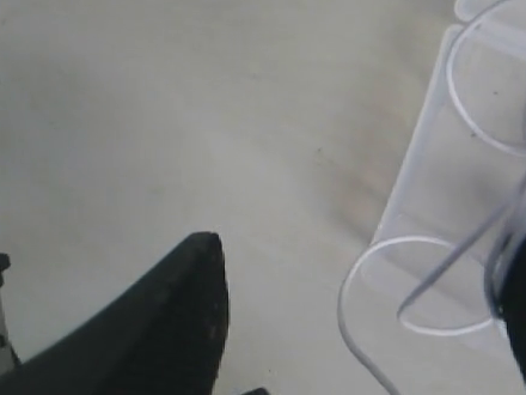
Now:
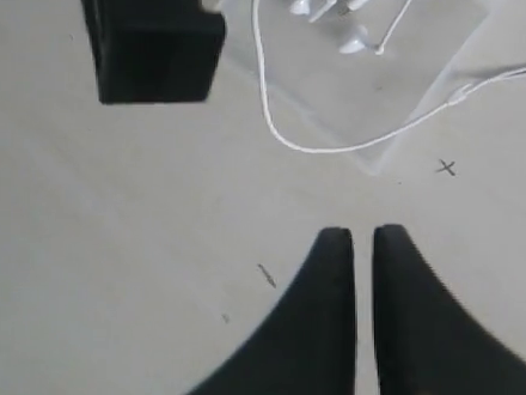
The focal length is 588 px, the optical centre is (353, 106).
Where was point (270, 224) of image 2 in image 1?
out of view
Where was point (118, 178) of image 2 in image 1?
out of view
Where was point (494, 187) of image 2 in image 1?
out of view
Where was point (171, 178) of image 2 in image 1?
out of view
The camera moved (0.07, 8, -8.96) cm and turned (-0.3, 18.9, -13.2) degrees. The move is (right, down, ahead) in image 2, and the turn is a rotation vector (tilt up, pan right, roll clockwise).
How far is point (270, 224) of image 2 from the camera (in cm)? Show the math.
In image 1: out of view, so can't triangulate
Depth ≈ 29.6 cm
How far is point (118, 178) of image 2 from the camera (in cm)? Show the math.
In image 1: out of view, so can't triangulate
Depth ≈ 31.5 cm
